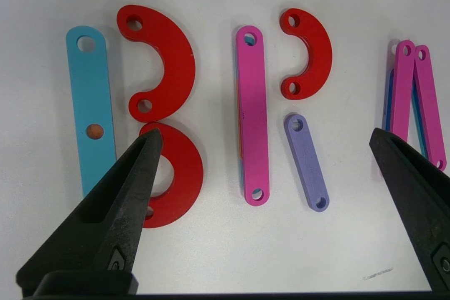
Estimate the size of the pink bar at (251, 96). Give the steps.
Physical size ≈ 13.2 cm
Edge pixels: (248, 25), (257, 205)
Size in the image = √((257 - 248)² + (205 - 25)²) = 180 px
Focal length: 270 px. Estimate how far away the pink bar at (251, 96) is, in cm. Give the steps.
Depth = focal length × physical size / size in the image = 270 × 13.2 / 180 = 19.8 cm
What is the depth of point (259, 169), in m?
0.204
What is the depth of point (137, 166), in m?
0.092
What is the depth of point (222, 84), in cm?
19.6
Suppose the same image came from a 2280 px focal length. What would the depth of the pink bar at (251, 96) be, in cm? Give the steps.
Depth = focal length × physical size / size in the image = 2280 × 13.2 / 180 = 167.2 cm
